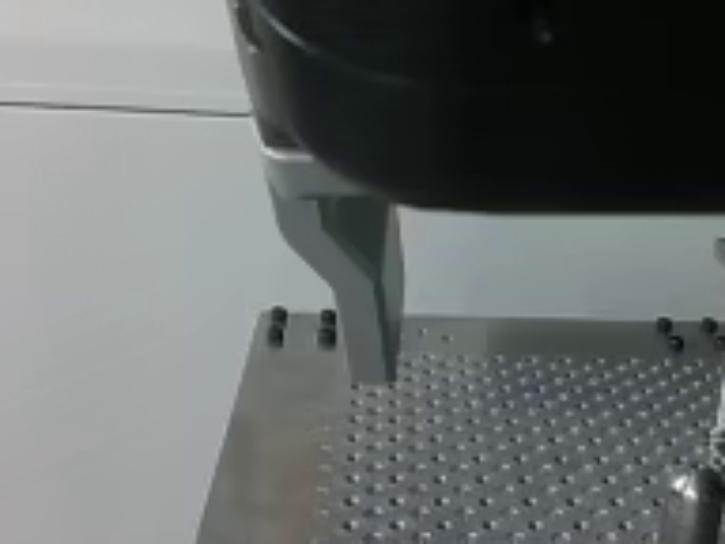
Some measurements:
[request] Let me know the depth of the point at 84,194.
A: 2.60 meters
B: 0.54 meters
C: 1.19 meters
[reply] C: 1.19 meters
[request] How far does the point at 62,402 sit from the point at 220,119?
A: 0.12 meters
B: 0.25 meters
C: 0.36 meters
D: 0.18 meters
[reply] C: 0.36 meters
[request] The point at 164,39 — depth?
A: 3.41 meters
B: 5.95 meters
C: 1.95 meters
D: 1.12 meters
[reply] D: 1.12 meters
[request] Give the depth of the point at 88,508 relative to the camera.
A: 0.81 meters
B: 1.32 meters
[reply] B: 1.32 meters
